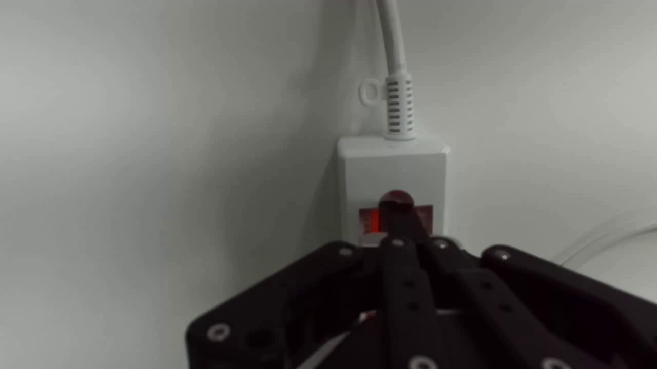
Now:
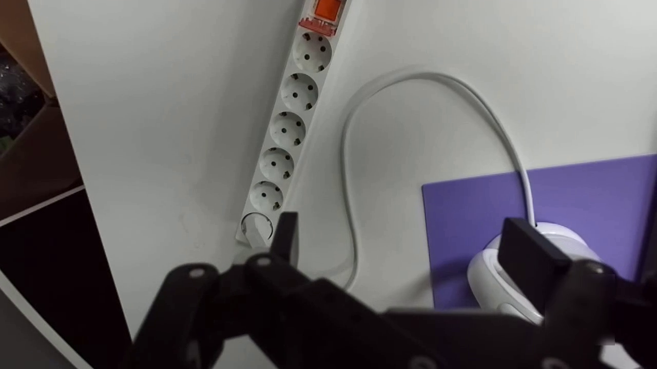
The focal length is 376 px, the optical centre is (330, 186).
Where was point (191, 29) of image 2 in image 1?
[187, 300]
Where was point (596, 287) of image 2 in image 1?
on the gripper
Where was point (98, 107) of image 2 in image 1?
out of view
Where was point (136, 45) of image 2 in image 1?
[108, 355]
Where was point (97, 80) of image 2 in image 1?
out of view
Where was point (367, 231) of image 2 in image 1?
out of view
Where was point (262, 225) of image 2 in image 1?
out of view
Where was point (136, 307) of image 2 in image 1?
out of view
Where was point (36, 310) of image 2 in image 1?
out of view
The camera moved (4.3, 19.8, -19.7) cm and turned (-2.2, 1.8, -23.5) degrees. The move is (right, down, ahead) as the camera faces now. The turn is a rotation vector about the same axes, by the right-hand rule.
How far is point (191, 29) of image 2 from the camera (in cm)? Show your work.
Same point in image 1: (187, 300)
Lens distortion: small
With the camera's turn undone = (187, 300) rotated by (2.2, -1.8, 23.5) degrees = (144, 217)
Parallax in y = 217 - 29 = 188 px
Pixels from centre = 217 - 186 = 31 px
Depth = (focal length * move down - pixels from centre * move ahead) / parallax = (376 * 19.8 - 31 * (-19.7)) / 188 = (7444.8 - (-610.7)) / 188 = 8055.5 / 188 = 42.8 cm
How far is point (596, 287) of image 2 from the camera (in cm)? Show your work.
Same point in image 1: it moves with the camera, so can't triangulate
Estimated depth ≈ 10.2 cm
